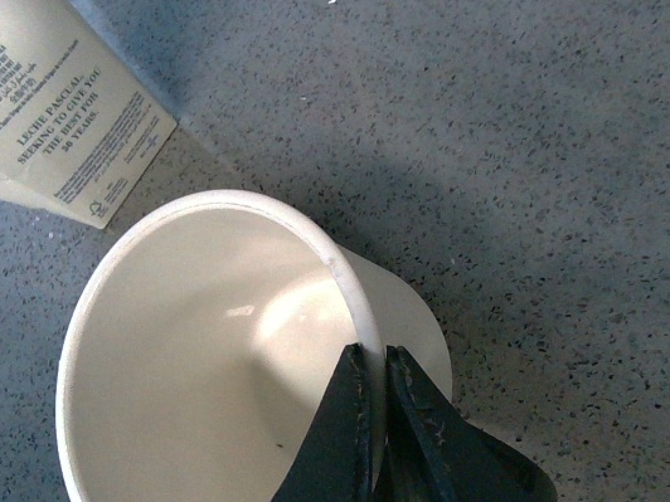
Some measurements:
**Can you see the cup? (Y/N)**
Y

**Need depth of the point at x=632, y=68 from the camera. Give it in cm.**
I'd estimate 22.5 cm.

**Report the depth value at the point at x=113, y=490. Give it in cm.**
It's about 12.6 cm away.

